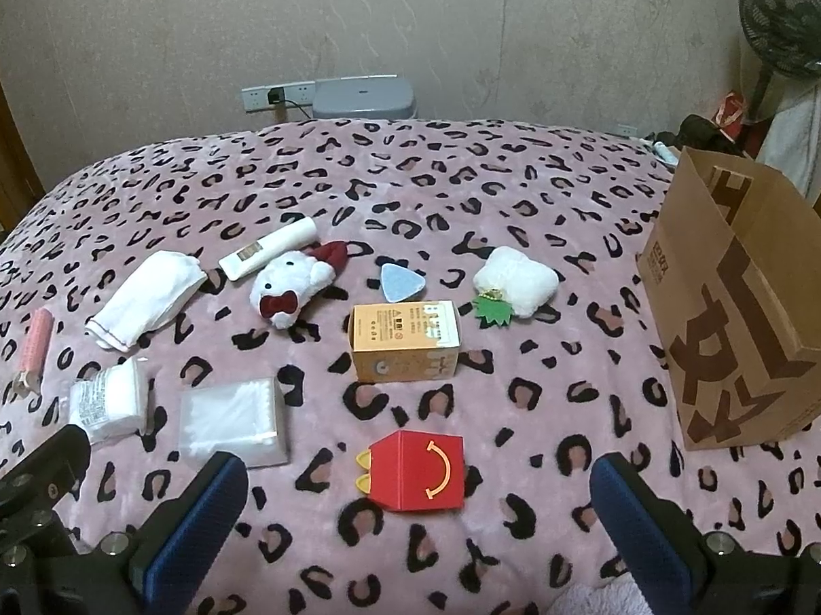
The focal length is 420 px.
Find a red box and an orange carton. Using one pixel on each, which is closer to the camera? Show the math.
Red box: at (417, 469), depth ≈ 25.4 cm
Orange carton: at (405, 340), depth ≈ 30.8 cm
Compare the depths: 25.4 < 30.8
Closer: red box
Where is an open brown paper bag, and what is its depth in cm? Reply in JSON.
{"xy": [758, 303], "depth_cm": 20.5}
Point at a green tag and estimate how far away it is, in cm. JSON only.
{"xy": [494, 311], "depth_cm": 36.6}
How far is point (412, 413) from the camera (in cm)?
31.6
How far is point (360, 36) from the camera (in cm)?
100.9
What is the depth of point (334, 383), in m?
0.330
